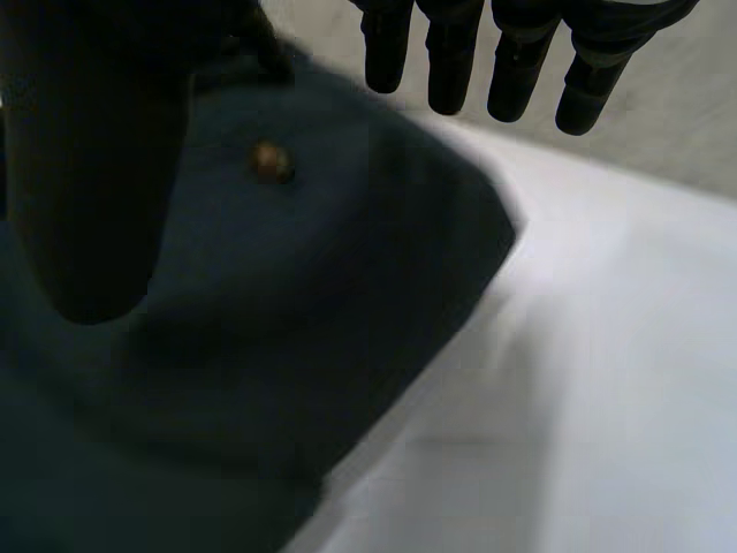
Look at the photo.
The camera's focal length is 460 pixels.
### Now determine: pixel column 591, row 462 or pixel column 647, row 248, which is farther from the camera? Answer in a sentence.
Ranking pixel column 591, row 462 and pixel column 647, row 248 by depth, the farther comes out as pixel column 647, row 248.

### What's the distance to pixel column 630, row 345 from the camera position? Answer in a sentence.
The scene depth at pixel column 630, row 345 is 24.7 cm.

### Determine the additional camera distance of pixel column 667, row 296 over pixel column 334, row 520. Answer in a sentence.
The depth of pixel column 667, row 296 exceeds that of pixel column 334, row 520 by 15.3 cm.

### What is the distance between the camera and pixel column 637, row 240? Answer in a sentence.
In camera coordinates, pixel column 637, row 240 has a depth of 37.3 cm.

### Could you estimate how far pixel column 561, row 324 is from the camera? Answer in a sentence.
The photo places pixel column 561, row 324 at a depth of 25.5 cm.

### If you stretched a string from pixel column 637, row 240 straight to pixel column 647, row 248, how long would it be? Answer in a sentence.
Measured in 3D, the distance from pixel column 637, row 240 to pixel column 647, row 248 is 1.3 cm.

